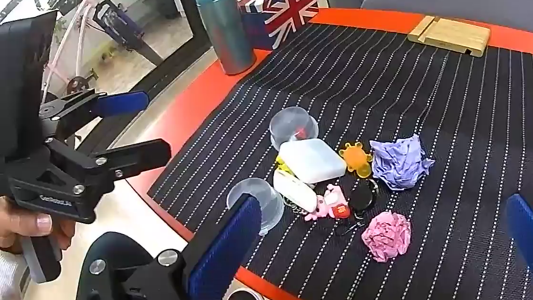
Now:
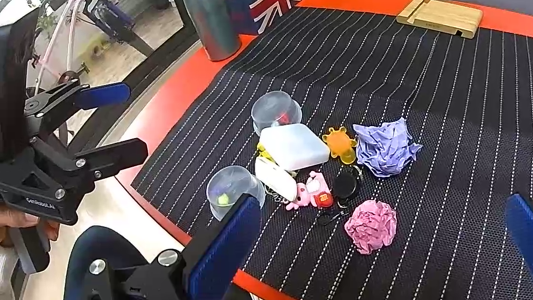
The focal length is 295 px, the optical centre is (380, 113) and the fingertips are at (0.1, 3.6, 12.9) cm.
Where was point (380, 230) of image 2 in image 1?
[395, 240]
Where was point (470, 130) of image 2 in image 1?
[479, 146]
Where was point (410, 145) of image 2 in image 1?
[423, 160]
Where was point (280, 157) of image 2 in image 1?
[300, 170]
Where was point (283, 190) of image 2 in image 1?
[302, 202]
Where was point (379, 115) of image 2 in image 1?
[393, 131]
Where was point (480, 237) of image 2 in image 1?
[488, 247]
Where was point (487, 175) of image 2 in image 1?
[495, 188]
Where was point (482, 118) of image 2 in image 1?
[491, 134]
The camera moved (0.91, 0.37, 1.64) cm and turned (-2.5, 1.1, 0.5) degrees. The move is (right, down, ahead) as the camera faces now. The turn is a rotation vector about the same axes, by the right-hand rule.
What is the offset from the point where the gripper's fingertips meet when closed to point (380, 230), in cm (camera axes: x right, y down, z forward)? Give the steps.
In image 1: (395, 240)
Lens distortion: too large to triangulate
Depth by eye: about 21.1 cm
Right of the camera: about 0.0 cm
Down from the camera: about 8.9 cm
From the fingertips = (right, down, depth) - fingertips = (0.0, 8.9, 21.1) - (0.1, 3.6, 12.9) = (-0.1, 5.3, 8.2) cm
If I closed now, would that point be between the fingertips? no
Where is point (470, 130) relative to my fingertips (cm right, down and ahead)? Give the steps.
In image 1: (479, 146)
Lens distortion: small
Corrected for the turn = (479, 146) rotated by (2.5, -1.1, -0.5) degrees = (473, 132)
Parallax in x = 473 - 470 = 3 px, too small to triangulate
Depth by eye: about 29.6 cm
Right of the camera: about 9.3 cm
Down from the camera: about 1.7 cm
From the fingertips = (right, down, depth) - fingertips = (9.3, 1.7, 29.6) - (0.1, 3.6, 12.9) = (9.2, -1.9, 16.7) cm
If I closed now, would that point be between the fingertips? no
